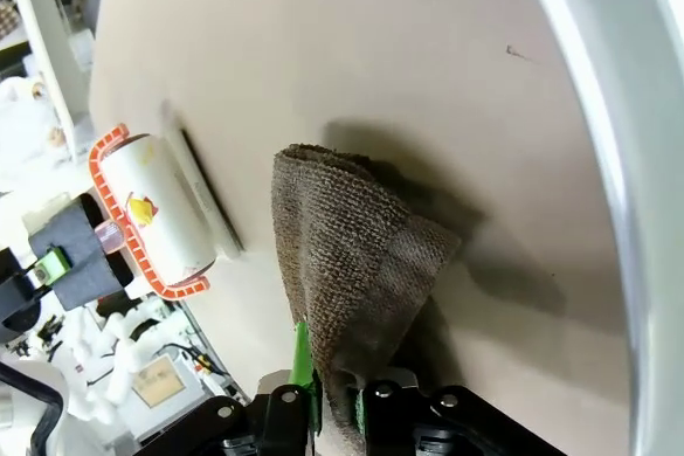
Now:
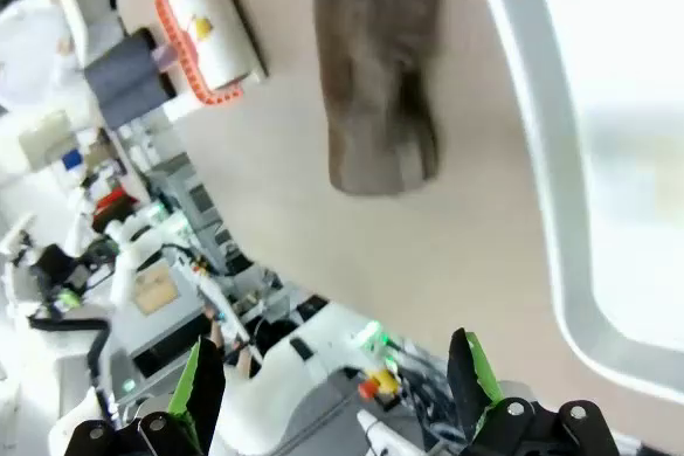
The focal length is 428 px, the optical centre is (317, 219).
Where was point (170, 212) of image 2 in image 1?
[171, 309]
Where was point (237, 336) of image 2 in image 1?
hidden
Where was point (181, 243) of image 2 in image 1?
[182, 343]
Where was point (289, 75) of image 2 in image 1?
[266, 273]
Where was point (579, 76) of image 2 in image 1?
out of view
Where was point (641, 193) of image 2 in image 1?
out of view
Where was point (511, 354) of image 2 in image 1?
out of view
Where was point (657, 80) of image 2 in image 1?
out of view
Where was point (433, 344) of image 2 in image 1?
out of view
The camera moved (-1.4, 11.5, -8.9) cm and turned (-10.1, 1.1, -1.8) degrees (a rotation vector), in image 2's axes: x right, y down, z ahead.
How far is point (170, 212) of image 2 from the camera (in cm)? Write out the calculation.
Match in image 1: (171, 309)
Lens distortion: too large to triangulate
Depth ≈ 233.5 cm
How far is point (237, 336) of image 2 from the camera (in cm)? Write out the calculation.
Match in image 1: hidden, so can't triangulate
Depth ≈ 253.5 cm
